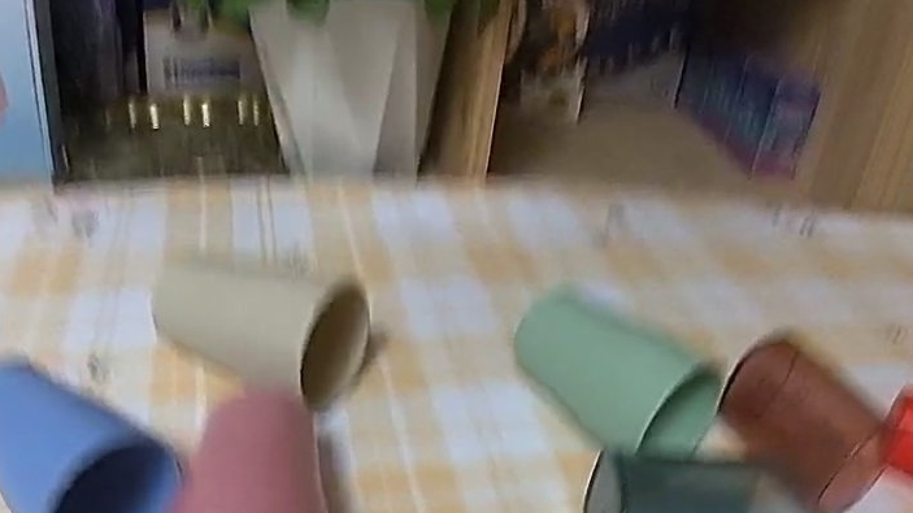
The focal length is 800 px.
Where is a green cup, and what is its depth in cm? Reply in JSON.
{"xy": [635, 391], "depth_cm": 36.7}
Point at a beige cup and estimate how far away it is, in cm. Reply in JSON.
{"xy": [274, 327], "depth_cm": 38.7}
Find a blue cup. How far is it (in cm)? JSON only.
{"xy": [116, 479], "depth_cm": 36.9}
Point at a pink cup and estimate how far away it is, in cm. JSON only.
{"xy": [260, 468], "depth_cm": 31.1}
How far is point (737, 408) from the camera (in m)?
0.409
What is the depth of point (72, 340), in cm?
45.9
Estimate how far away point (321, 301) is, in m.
0.382
